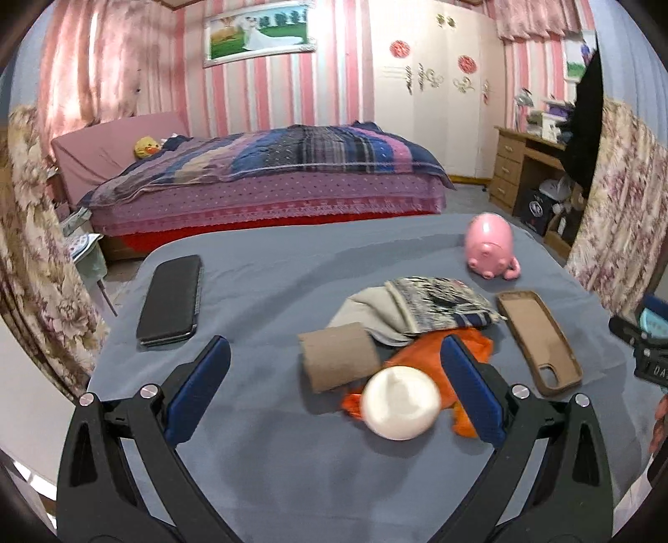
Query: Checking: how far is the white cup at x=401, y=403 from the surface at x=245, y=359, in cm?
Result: I get 14.7 centimeters.
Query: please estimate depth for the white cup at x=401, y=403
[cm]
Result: It's roughly 16.4 centimeters from the lens.
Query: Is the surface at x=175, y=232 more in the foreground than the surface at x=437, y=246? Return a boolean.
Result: false
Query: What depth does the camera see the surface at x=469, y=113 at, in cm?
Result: The camera is 210.8 centimeters from the surface at x=469, y=113.
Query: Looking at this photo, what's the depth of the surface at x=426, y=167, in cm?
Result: 108.9 centimeters from the camera.
